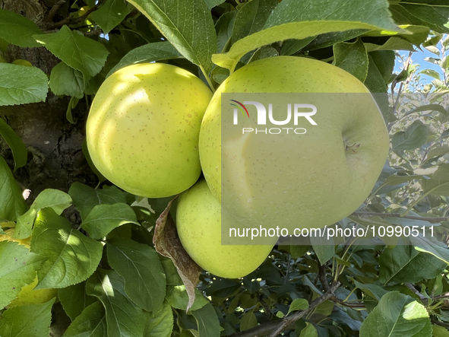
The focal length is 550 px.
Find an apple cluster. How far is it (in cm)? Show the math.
Pixel: (187, 143)
Opposite edges: (86, 138), (381, 168)
Apparent size = sqrt((381 - 86)^2 + (168 - 138)^2) = 297 px
Physical size ≈ 13.3 cm
Distance = focal length * physical size / apparent size = 550 * 13.3 / 297 = 24.6 cm
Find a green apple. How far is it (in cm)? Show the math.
Pixel: (296, 160)
Opposite edges: (207, 181), (381, 117)
Apparent size = sqrt((381 - 207)^2 + (181 - 117)^2) = 185 px
Physical size ≈ 7.9 cm
Distance = focal length * physical size / apparent size = 550 * 7.9 / 185 = 23.5 cm
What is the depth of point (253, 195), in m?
0.232
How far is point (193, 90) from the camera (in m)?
0.262
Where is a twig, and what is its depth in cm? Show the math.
Pixel: (399, 216)
Opposite edges: (352, 213), (448, 220)
Apparent size = sqrt((448 - 352)^2 + (220 - 213)^2) = 96 px
Physical size ≈ 6.9 cm
Distance = focal length * physical size / apparent size = 550 * 6.9 / 96 = 39.5 cm
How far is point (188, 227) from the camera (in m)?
0.284
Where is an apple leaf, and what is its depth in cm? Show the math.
Pixel: (176, 252)
Opposite edges: (160, 214), (194, 300)
Apparent size = sqrt((194 - 160)^2 + (300 - 214)^2) = 92 px
Physical size ≈ 5.1 cm
Distance = focal length * physical size / apparent size = 550 * 5.1 / 92 = 30.5 cm
